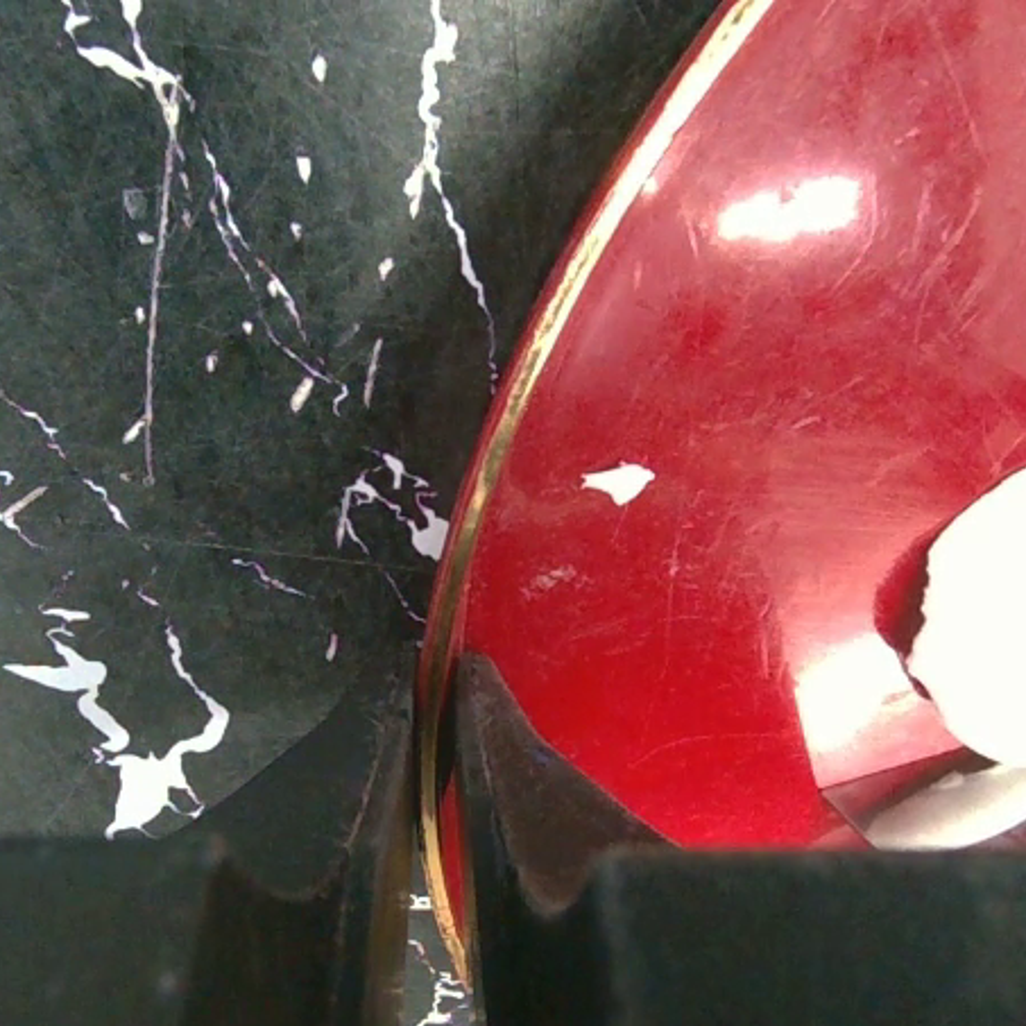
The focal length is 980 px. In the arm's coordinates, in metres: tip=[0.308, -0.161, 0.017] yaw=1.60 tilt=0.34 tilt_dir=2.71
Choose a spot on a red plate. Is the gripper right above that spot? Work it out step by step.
Red plate: pixel (995, 232)
Where the gripper would land: (430, 666)
Error right in the picture ≈ 0.073 m
Error up in the picture ≈ 0.063 m
Picture right, in the arm's axes = (cos(yaw), sin(yaw)) = (cos(1.60), sin(1.60)) = (-0.029, 1.000)
Picture up, in the arm's axes = (-sin(yaw), cos(yaw)) = (-1.000, -0.029)
Move = error right · picture right + error up · picture up = 0.073 · (-0.029, 1.000) + 0.063 · (-1.000, -0.029) = (-0.065, 0.071) m
Target = tip + move = (0.308, -0.161) + (-0.065, 0.071) = (0.243, -0.090) m
Distance to move = √((-0.065)² + 0.071²) = 0.096 m
Lined up (within 0.02 m)? 0.096 ≥ 0.02, so no
